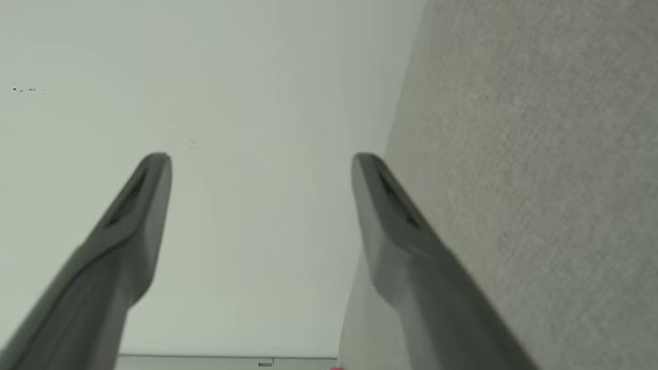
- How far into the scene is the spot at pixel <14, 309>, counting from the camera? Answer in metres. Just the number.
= 0.951
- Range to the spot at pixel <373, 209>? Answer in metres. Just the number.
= 0.091
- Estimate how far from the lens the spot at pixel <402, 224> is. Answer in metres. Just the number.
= 0.088
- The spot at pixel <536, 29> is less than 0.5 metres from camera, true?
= Yes
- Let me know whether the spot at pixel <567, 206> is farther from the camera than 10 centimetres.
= Yes
